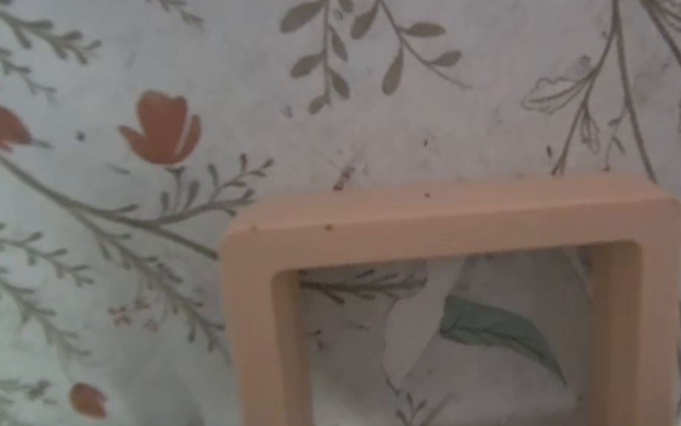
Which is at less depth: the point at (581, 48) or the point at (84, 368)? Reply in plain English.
The point at (581, 48) is closer.
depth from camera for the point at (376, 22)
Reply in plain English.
Looks like 0.083 m.
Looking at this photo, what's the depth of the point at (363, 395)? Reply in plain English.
Roughly 0.098 m from the viewpoint.
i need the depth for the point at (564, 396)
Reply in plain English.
Its depth is about 0.094 m.
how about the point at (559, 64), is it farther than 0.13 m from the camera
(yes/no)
no
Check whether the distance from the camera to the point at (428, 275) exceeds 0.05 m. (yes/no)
yes
